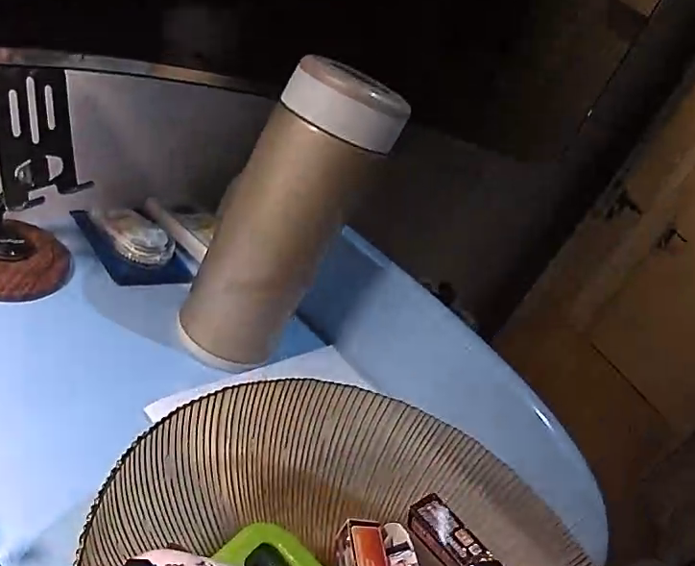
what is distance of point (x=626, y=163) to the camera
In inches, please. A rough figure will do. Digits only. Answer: 59
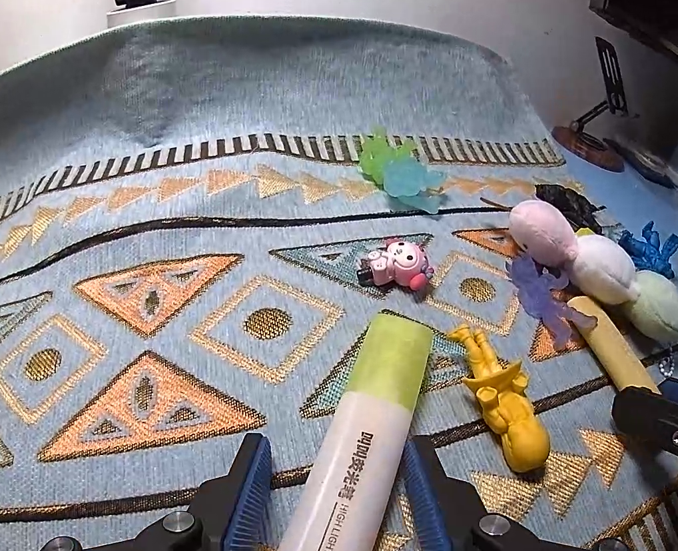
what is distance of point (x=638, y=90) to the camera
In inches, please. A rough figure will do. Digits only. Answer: 16
